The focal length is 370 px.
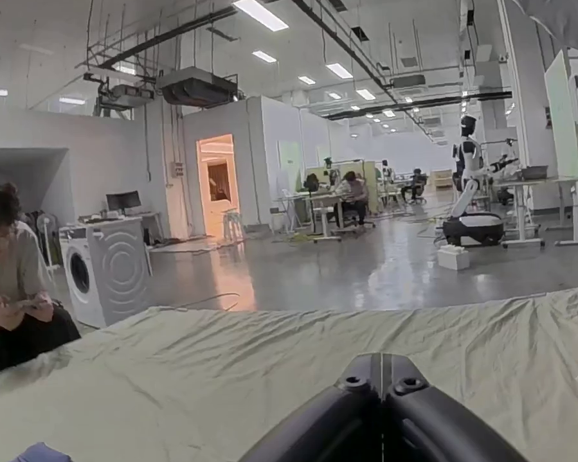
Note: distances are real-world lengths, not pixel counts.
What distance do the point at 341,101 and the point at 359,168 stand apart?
2.149m

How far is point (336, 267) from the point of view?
13.607 feet

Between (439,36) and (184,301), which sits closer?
(184,301)

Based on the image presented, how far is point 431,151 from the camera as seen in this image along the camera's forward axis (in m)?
7.478

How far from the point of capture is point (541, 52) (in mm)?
4614

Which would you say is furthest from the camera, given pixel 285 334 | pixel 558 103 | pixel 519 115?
pixel 519 115

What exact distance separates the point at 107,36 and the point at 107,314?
7809 millimetres

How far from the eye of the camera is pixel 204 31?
25.848 feet

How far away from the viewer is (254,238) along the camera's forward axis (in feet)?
24.630

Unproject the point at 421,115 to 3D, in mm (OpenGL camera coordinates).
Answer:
(2892, 2600, -7465)

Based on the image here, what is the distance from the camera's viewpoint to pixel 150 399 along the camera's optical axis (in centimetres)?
82.4

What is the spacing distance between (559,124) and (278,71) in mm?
6576

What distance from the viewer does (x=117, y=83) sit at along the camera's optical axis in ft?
24.846

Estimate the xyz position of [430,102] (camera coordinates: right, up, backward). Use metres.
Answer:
(3.029, 2.845, -7.229)

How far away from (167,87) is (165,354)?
732.8 centimetres

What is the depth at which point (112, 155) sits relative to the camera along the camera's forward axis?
792.9 centimetres

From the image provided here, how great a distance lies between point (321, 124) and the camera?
8255 millimetres

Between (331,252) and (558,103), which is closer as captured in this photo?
(558,103)

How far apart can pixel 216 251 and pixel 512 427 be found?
6396 millimetres

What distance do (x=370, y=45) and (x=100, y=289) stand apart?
28.750 feet

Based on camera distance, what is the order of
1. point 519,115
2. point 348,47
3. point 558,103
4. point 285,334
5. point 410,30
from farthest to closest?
point 410,30
point 348,47
point 519,115
point 558,103
point 285,334

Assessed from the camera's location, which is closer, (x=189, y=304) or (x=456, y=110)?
(x=189, y=304)

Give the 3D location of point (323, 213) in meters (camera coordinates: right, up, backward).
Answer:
(0.595, 0.310, -6.297)
